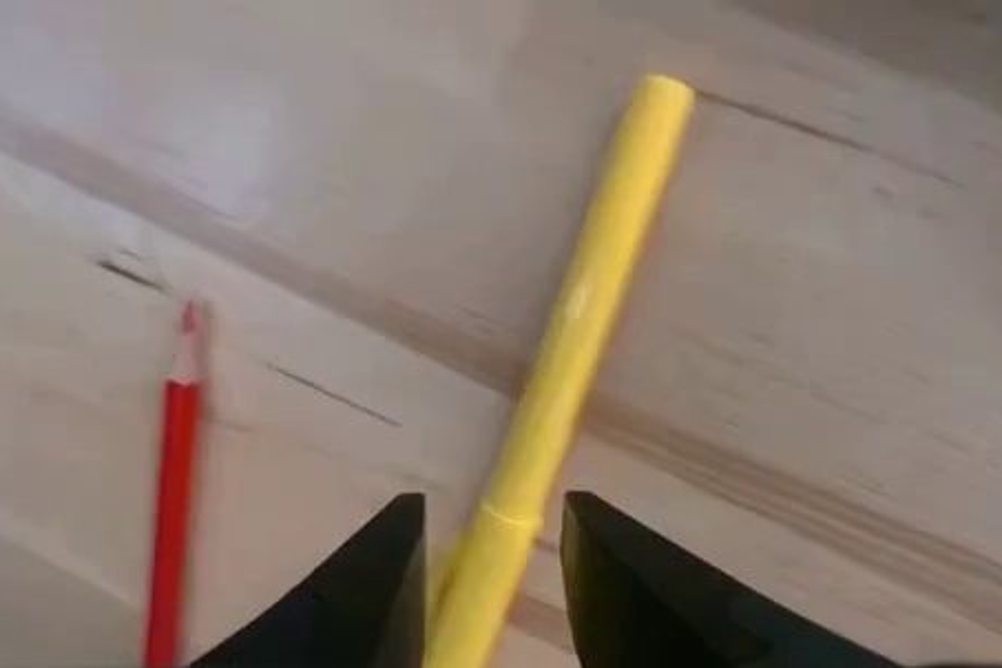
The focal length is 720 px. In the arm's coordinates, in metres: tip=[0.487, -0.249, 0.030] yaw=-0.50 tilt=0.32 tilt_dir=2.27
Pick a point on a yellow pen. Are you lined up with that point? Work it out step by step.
Yellow pen: pixel (487, 562)
Going straight down, the gripper lands at: (528, 470)
Offset right in the picture ~ -0.007 m
Offset up in the picture ~ -0.020 m
Picture right, in the arm's axes = (cos(yaw), sin(yaw)) = (cos(-0.50), sin(-0.50)) = (0.878, -0.479)
Picture up, in the arm's axes = (-sin(yaw), cos(yaw)) = (0.479, 0.878)
Move = offset right * picture right + offset up * picture up = -0.007 * (0.878, -0.479) + (-0.020) * (0.479, 0.878) = (-0.016, -0.014) m
Target = tip + move = (0.487, -0.249) + (-0.016, -0.014) = (0.471, -0.263) m
Length of the move = sqrt((-0.016)**2 + (-0.014)**2) = 0.021 m
Lined up (within 0.02 m)? 0.021 >= 0.02, so no
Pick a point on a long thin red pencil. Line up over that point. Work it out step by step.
Long thin red pencil: pixel (182, 388)
Going straight down, the gripper lands at: (528, 470)
Offset right in the picture ~ -0.070 m
Offset up in the picture ~ 0.012 m
Picture right, in the arm's axes = (cos(yaw), sin(yaw)) = (cos(-0.50), sin(-0.50)) = (0.878, -0.479)
Picture up, in the arm's axes = (-sin(yaw), cos(yaw)) = (0.479, 0.878)
Move = offset right * picture right + offset up * picture up = -0.070 * (0.878, -0.479) + 0.012 * (0.479, 0.878) = (-0.056, 0.044) m
Target = tip + move = (0.487, -0.249) + (-0.056, 0.044) = (0.431, -0.205) m
Length of the move = sqrt((-0.056)**2 + 0.044**2) = 0.071 m
Lined up before the move (within 0.02 m)? 0.071 >= 0.02, so no
